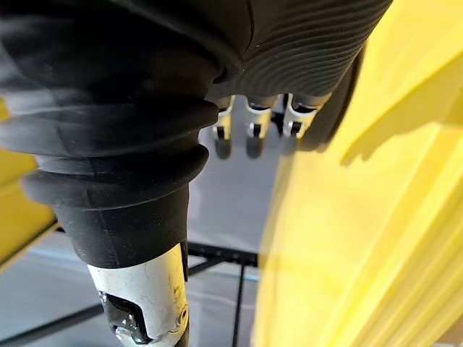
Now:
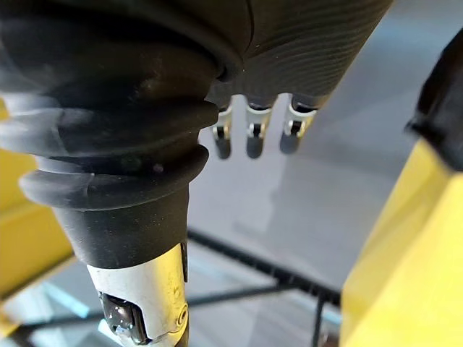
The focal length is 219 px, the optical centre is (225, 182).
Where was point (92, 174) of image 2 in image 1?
on the gripper
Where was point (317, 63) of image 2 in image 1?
on the gripper
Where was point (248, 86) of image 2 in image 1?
on the gripper
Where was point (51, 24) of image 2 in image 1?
on the gripper
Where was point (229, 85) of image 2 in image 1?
on the gripper
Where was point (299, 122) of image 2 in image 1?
on the gripper
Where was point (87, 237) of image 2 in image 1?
on the gripper
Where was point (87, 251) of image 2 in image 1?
on the gripper
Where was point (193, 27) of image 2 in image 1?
on the gripper
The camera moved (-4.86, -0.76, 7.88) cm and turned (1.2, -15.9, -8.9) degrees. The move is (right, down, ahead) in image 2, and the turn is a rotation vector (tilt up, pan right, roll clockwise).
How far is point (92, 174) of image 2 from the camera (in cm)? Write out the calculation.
In image 1: it moves with the camera, so can't triangulate
Estimated depth ≈ 5.8 cm
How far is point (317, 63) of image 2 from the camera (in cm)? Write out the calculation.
In image 1: it moves with the camera, so can't triangulate
Estimated depth ≈ 7.1 cm
